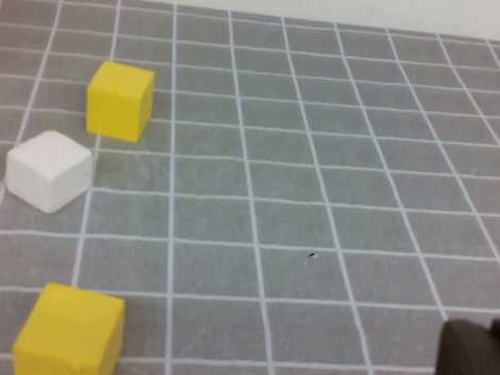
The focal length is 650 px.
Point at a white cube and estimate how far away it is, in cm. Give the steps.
Pixel: (48, 169)
Edges: (12, 148), (84, 192)
Span in pixels = √((84 − 12)² + (192 − 148)²) = 84 px
True span ≈ 4.8 cm
Distance from the camera = focal length × true span / span in pixels = 650 × 4.8 / 84 = 37.1 cm
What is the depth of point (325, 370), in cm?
32.0
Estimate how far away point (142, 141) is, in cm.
43.9
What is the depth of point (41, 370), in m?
0.270
